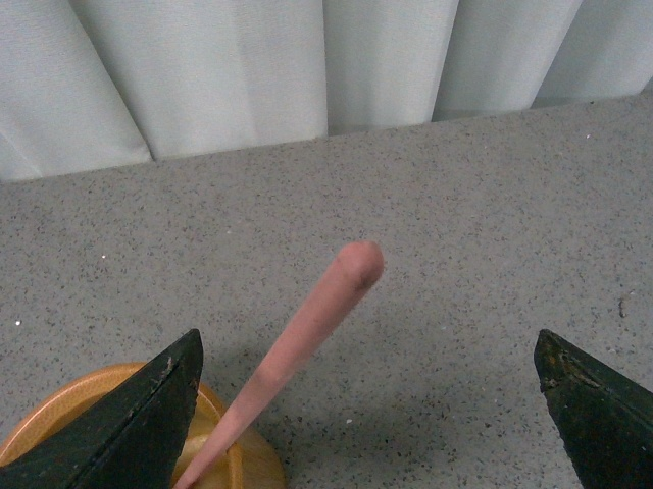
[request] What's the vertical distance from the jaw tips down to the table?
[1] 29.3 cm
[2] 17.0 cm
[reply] 2
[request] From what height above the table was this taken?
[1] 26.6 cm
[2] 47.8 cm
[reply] 1
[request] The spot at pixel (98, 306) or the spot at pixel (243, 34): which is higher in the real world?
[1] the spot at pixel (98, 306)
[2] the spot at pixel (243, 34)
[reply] 2
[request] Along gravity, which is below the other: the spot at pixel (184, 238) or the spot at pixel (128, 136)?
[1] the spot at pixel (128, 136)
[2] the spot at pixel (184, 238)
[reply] 2
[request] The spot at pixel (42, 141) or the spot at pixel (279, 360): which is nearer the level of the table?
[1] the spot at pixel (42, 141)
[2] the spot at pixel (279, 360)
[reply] 1
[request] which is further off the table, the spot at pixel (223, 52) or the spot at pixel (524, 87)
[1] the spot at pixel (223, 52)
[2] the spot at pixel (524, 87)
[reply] 1
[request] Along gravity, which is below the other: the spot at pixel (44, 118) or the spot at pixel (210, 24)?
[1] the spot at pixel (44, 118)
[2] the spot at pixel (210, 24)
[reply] 1
